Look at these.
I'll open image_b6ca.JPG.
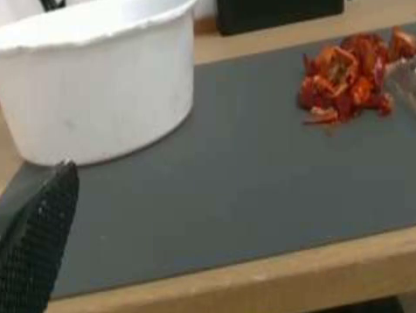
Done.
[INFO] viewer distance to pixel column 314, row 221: 264 mm
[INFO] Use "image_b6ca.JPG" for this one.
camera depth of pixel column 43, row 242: 100 mm
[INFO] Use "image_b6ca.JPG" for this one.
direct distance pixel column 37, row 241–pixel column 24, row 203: 7 mm
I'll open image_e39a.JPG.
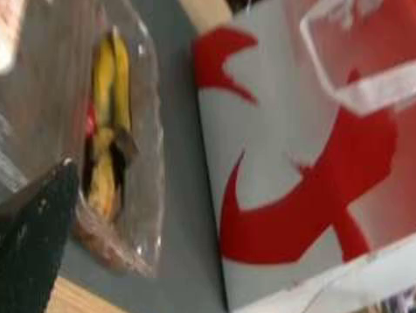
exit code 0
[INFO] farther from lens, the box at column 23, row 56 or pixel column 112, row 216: Pixel column 112, row 216
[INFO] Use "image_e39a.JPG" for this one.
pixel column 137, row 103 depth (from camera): 358 mm
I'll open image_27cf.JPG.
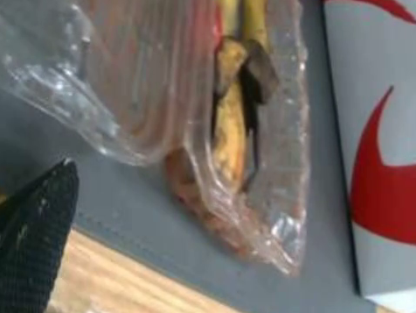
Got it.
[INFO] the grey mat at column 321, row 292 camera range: 275 mm
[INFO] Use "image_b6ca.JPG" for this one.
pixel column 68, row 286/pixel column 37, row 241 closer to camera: Pixel column 37, row 241
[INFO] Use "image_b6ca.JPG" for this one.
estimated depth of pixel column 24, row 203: 98 mm
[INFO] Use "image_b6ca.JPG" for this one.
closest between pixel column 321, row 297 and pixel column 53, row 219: Pixel column 53, row 219
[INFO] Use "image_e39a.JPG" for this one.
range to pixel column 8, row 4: 244 mm
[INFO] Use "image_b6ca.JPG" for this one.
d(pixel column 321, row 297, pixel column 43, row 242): 176 mm
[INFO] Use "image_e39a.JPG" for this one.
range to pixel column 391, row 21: 439 mm
